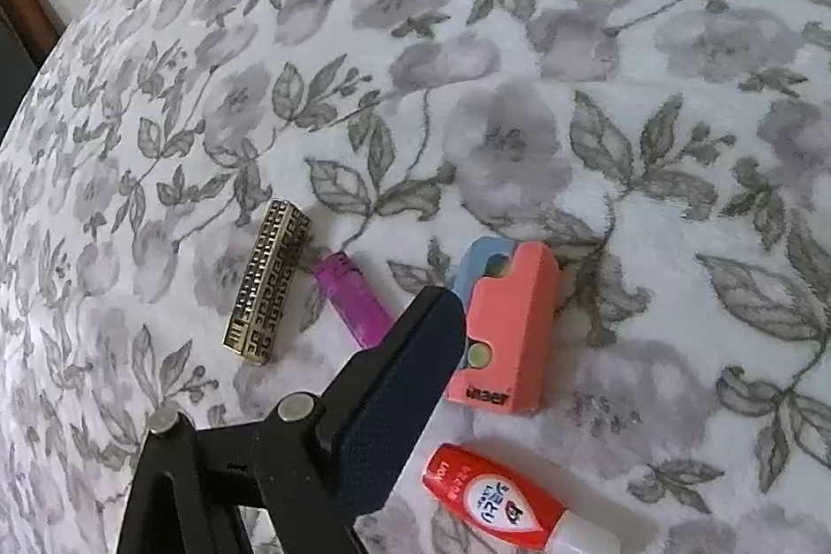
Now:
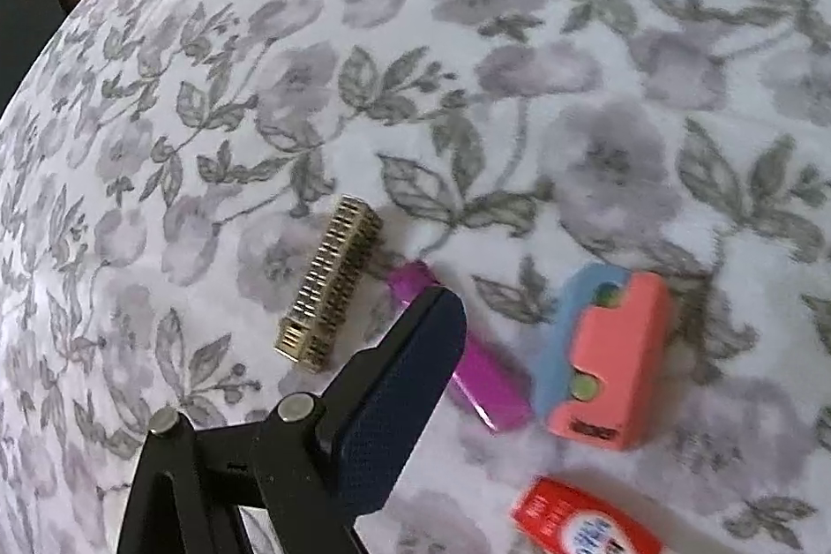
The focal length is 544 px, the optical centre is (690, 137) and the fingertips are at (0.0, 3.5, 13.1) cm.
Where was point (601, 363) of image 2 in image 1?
[491, 330]
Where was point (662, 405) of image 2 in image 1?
[558, 370]
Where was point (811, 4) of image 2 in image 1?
out of view
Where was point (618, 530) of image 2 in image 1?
[517, 493]
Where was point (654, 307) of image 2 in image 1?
[539, 273]
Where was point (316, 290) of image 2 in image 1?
[253, 288]
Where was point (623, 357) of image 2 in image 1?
[512, 324]
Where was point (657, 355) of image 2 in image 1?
[547, 320]
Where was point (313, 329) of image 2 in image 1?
[253, 324]
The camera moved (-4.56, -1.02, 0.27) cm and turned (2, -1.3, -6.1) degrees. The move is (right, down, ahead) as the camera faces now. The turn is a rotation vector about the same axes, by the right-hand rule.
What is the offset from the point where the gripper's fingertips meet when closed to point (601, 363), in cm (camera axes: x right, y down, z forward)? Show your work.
In image 1: (491, 330)
Lens distortion: too large to triangulate
Estimated depth ≈ 17.8 cm
Right of the camera ≈ -3.1 cm
Down from the camera ≈ 7.9 cm
From the fingertips = (right, down, depth) − fingertips = (-3.1, 7.9, 17.8) − (0.0, 3.5, 13.1) = (-3.1, 4.4, 4.7) cm
Between the fingers? no
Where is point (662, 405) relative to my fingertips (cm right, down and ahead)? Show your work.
In image 1: (558, 370)
Lens distortion: too large to triangulate
Estimated depth ≈ 18.9 cm
Right of the camera ≈ -1.1 cm
Down from the camera ≈ 10.2 cm
From the fingertips = (right, down, depth) − fingertips = (-1.1, 10.2, 18.9) − (0.0, 3.5, 13.1) = (-1.1, 6.7, 5.8) cm
Between the fingers? no
